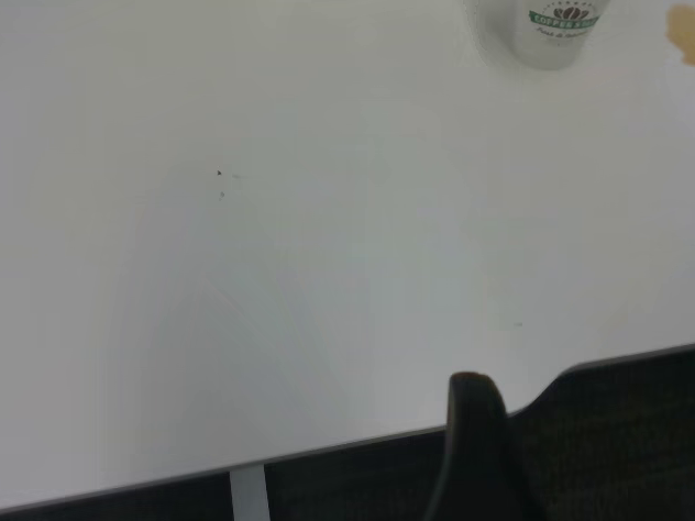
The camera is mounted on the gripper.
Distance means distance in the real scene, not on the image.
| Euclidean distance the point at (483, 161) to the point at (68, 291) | 14 in. |
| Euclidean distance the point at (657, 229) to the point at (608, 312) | 3 in. |
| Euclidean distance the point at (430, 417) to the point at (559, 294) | 5 in. |
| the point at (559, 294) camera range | 20 in. |
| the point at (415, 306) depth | 20 in. |
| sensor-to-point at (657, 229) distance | 21 in. |
